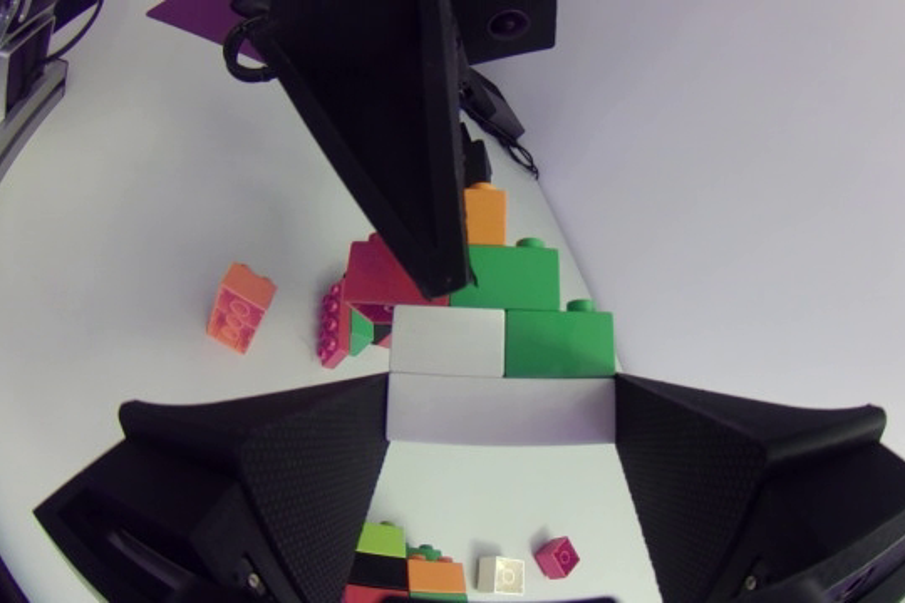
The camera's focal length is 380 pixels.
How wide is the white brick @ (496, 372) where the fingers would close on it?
20 mm
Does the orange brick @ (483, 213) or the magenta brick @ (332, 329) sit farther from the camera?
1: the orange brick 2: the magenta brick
2
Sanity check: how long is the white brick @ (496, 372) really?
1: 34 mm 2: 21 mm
1
